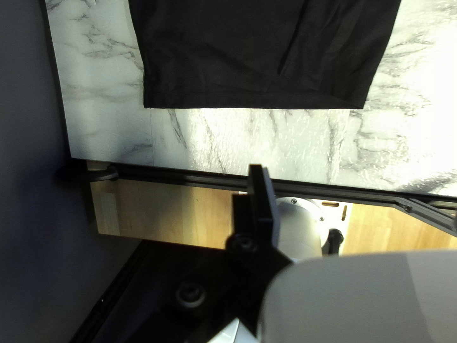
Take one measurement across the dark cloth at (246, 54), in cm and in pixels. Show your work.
True size: about 34.2 cm
Endpoints: (141, 54), (382, 54)
Apparent size = 382 - 141 = 241 px
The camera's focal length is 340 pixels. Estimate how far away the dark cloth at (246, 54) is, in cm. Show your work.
Distance = focal length * true size / apparent size = 340 * 34.2 / 241 = 48.2 cm
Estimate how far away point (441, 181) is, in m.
0.513
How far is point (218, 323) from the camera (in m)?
0.100
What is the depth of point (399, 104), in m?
0.481
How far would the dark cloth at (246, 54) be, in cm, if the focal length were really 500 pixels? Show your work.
Distance = focal length * true size / apparent size = 500 * 34.2 / 241 = 71.0 cm
